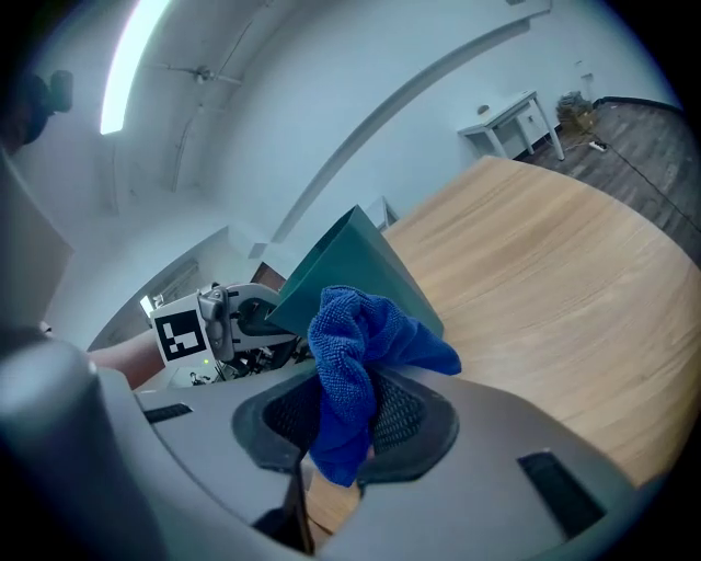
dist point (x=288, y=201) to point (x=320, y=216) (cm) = 48
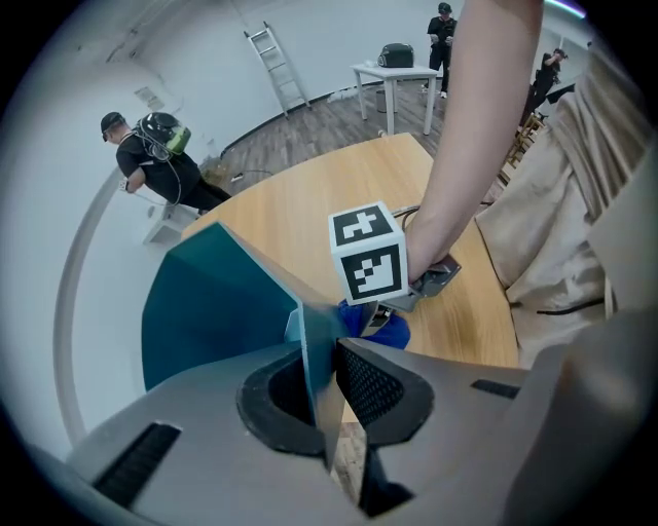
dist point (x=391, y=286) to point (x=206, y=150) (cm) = 416
